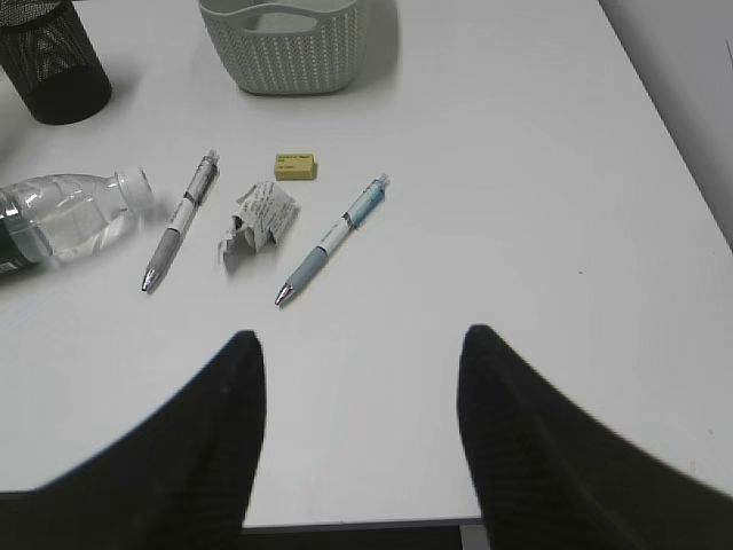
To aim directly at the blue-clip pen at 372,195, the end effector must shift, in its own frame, down.
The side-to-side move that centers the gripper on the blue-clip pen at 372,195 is 14 mm to the right.
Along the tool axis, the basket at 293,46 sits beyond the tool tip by 414 mm.
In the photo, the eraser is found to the left of the gripper.
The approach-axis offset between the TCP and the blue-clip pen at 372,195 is 325 mm.
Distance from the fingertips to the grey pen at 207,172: 386 mm.
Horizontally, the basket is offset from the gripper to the left.
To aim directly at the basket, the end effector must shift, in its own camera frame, up.
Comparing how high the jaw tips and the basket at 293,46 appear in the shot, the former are lower.
